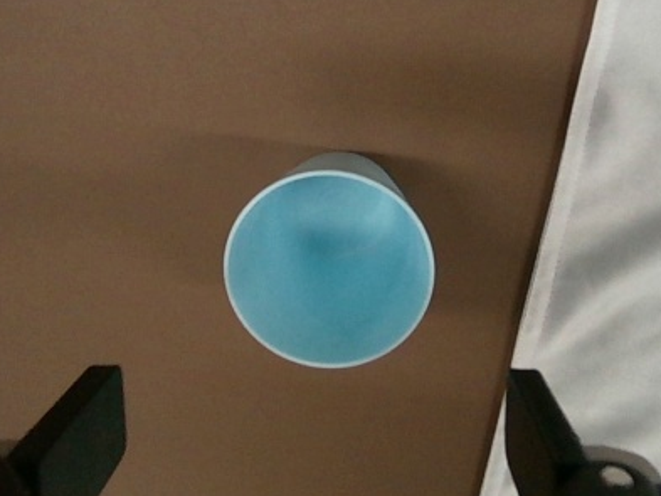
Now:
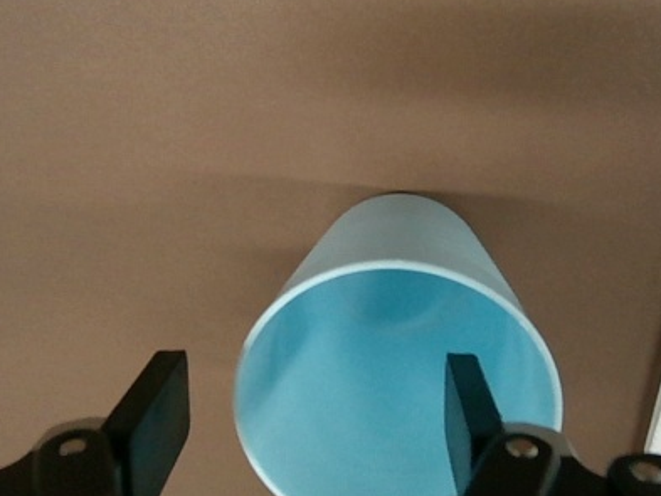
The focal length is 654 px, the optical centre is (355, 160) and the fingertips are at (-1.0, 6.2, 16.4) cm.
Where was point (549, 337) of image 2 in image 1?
[445, 262]
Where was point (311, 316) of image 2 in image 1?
[276, 230]
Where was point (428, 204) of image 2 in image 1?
[361, 159]
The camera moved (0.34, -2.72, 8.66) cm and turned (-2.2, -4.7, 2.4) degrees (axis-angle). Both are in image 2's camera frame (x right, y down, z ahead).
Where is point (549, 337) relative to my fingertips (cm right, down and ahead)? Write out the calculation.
Same point in image 1: (445, 262)
Lens distortion: small
With the camera's turn undone = (445, 262) rotated by (2.2, 4.7, -2.4) degrees = (504, 233)
Disparity in y = 233 - 337 = -104 px
Pixels from centre = 233 - 160 = 73 px
Depth = (focal length · move down - pixels from centre · move ahead) / disparity = (654 · (-2.72) - 73 · 8.66) / (-104) = (-1778.88 - 632.18) / (-104) = -2411.06 / (-104) = 23.2 cm
Right of the camera = (x - centre x) · depth / focal length = (549 - 355) · 23.2 / 654 = 6.9 cm
Down from the camera = (y - centre y) · depth / focal length = (337 - 160) · 23.2 / 654 = 6.3 cm
From the fingertips = (right, down, depth) - fingertips = (6.9, 6.3, 23.2) - (-1.0, 6.2, 16.4) = (7.9, 0.1, 6.8) cm
Would closing now pinch that exact spot? no
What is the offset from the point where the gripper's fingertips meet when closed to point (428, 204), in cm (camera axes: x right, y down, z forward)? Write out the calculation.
Same point in image 1: (361, 159)
Lens distortion: small
With the camera's turn undone = (361, 159) rotated by (2.2, 4.7, -2.4) degrees = (414, 132)
Disparity in y = 132 - 204 = -72 px
Pixels from centre = 132 - 160 = -28 px
Depth = (focal length · move down - pixels from centre · move ahead) / disparity = (654 · (-2.72) - (-28) · 8.66) / (-72) = (-1778.88 - (-242.48)) / (-72) = -1536.4 / (-72) = 21.3 cm
Right of the camera = (x - centre x) · depth / focal length = (428 - 355) · 21.3 / 654 = 2.4 cm
Down from the camera = (y - centre y) · depth / focal length = (204 - 160) · 21.3 / 654 = 1.4 cm
From the fingertips = (right, down, depth) - fingertips = (2.4, 1.4, 21.3) - (-1.0, 6.2, 16.4) = (3.4, -4.8, 4.9) cm
Would closing now pinch that exact spot? no
